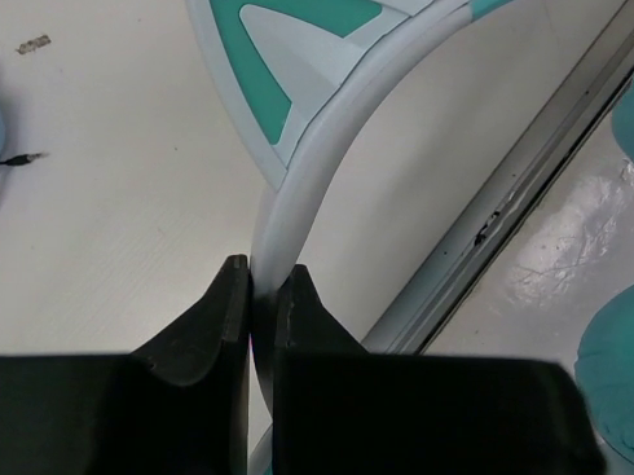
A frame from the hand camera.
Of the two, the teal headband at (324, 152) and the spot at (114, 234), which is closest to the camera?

The teal headband at (324, 152)

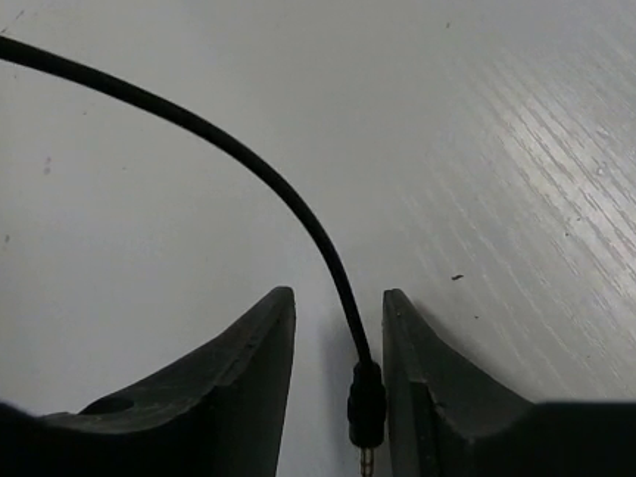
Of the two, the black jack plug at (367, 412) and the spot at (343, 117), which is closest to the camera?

The black jack plug at (367, 412)

